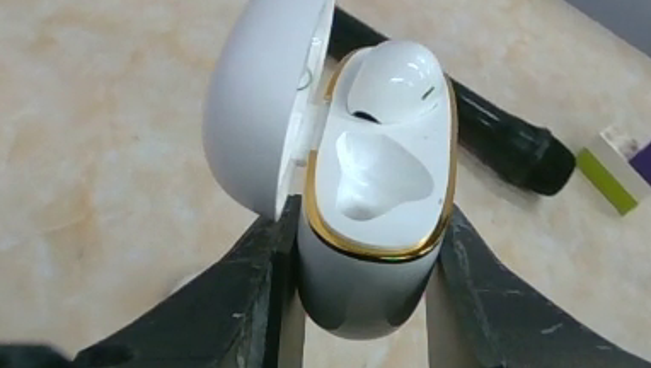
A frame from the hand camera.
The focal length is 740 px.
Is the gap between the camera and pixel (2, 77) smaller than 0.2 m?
nope

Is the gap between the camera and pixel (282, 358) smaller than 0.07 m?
nope

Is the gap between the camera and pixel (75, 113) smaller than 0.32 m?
nope

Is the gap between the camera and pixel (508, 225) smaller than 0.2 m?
nope

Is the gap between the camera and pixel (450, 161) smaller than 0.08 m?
nope

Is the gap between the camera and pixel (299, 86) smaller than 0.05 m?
nope

